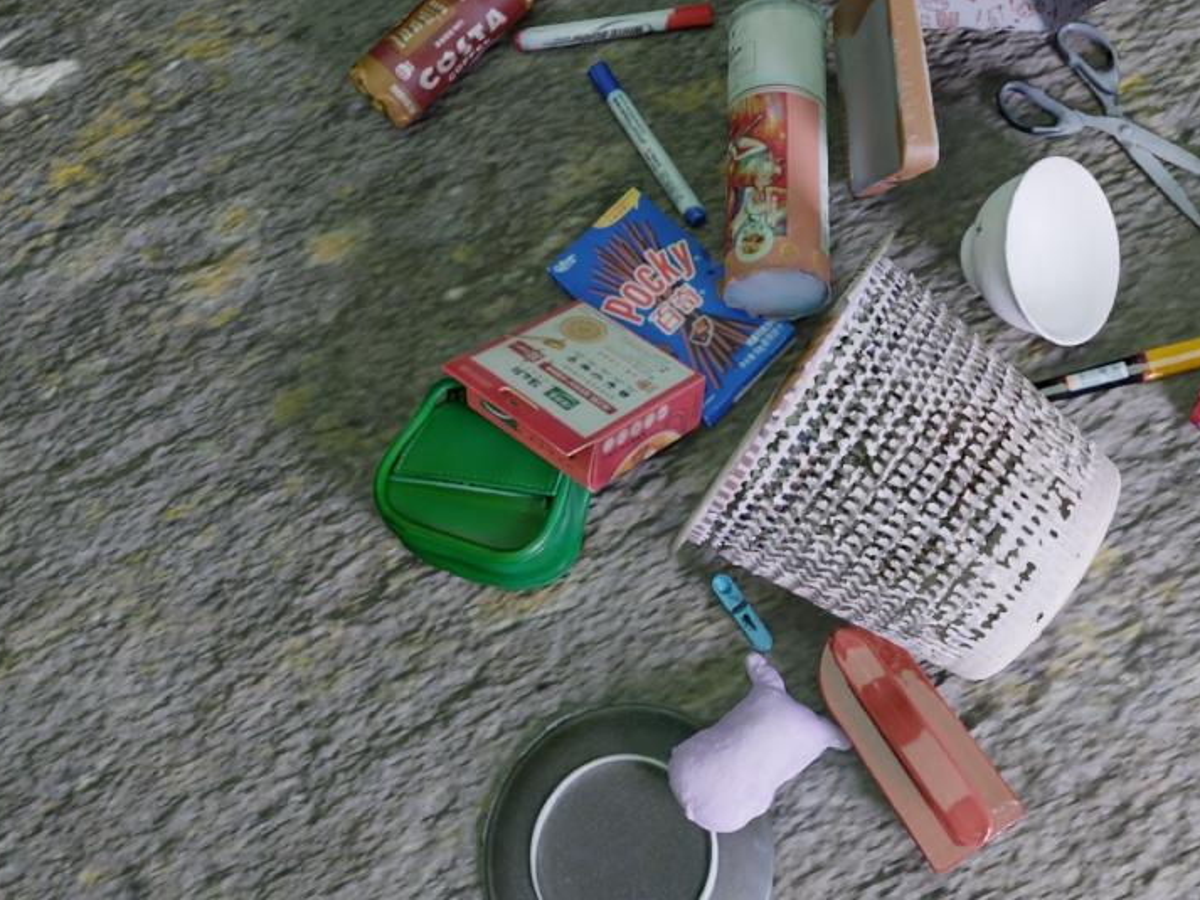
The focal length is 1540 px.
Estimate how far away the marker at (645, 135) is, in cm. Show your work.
Opposite edges: (592, 64), (701, 225)
Physical span across the view ≈ 13.7 cm
Span in pixels = √((701 − 592)² + (225 − 64)²) = 194 px
Distance from the camera = focal length × physical span / span in pixels = 1540 × 13.7 / 194 = 108.8 cm
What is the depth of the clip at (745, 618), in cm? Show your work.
Opposite edges: (716, 574), (768, 651)
Physical span across the view ≈ 5.8 cm
Span in pixels = √((768 − 716)² + (651 − 574)²) = 93 px
Distance from the camera = focal length × physical span / span in pixels = 1540 × 5.8 / 93 = 96.0 cm
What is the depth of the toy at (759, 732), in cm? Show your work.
Opposite edges: (799, 701), (687, 818)
Physical span across the view ≈ 9.6 cm
Span in pixels = √((799 − 687)² + (818 − 701)²) = 162 px
Distance from the camera = focal length × physical span / span in pixels = 1540 × 9.6 / 162 = 91.3 cm
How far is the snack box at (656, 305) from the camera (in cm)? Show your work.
Opposite edges: (591, 225), (753, 382)
Physical span across the view ≈ 15.1 cm
Span in pixels = √((753 − 591)² + (382 − 225)²) = 226 px
Distance from the camera = focal length × physical span / span in pixels = 1540 × 15.1 / 226 = 102.9 cm
